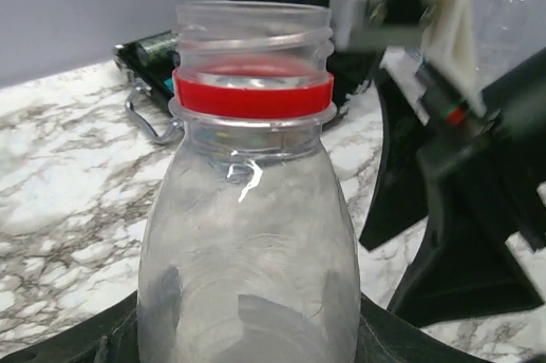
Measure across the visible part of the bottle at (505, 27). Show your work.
True span: about 4.9 cm
Edge pixels: (485, 21), (524, 33)
Span in the image = sqrt((524 - 485)^2 + (33 - 21)^2) = 41 px
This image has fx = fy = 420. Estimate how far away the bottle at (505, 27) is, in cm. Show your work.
Depth = focal length * true span / span in the image = 420 * 4.9 / 41 = 50.2 cm
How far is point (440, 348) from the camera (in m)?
0.081
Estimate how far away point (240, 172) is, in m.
0.075
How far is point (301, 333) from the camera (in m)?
0.083
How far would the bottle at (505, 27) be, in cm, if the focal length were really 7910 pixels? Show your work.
Depth = focal length * true span / span in the image = 7910 * 4.9 / 41 = 945.3 cm
